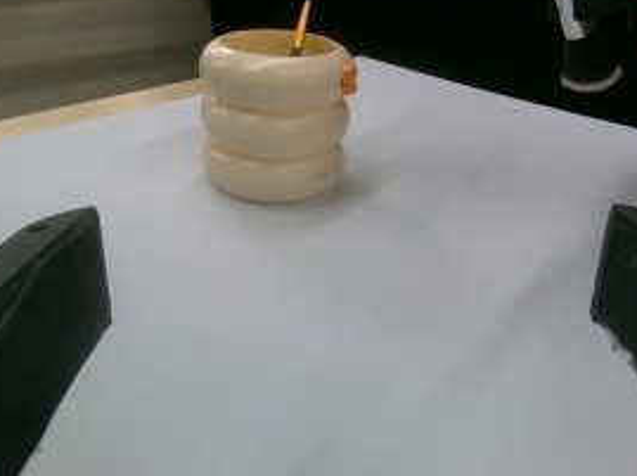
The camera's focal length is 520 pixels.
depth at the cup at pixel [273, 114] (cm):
32
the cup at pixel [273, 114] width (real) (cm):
10
